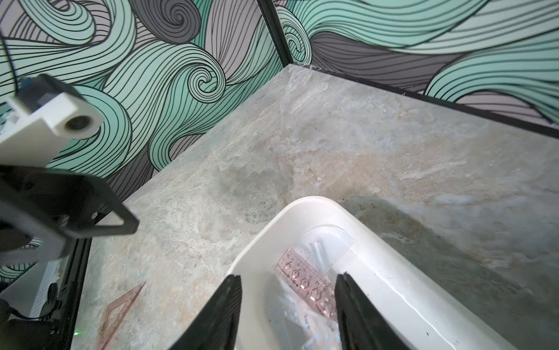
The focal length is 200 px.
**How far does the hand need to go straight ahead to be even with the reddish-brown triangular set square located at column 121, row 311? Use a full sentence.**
Ignoring sideways offset, the reddish-brown triangular set square located at column 121, row 311 is ahead of the fingertips along the approach axis by 0.144 m.

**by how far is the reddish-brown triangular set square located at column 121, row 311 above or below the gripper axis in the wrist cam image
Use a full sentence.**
In the end effector frame, the vertical misalignment between the approach axis and the reddish-brown triangular set square located at column 121, row 311 is 0.273 m down.

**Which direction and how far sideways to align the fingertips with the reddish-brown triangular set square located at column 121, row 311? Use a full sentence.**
Taken left-right from the claw, the reddish-brown triangular set square located at column 121, row 311 is located 0.292 m left.

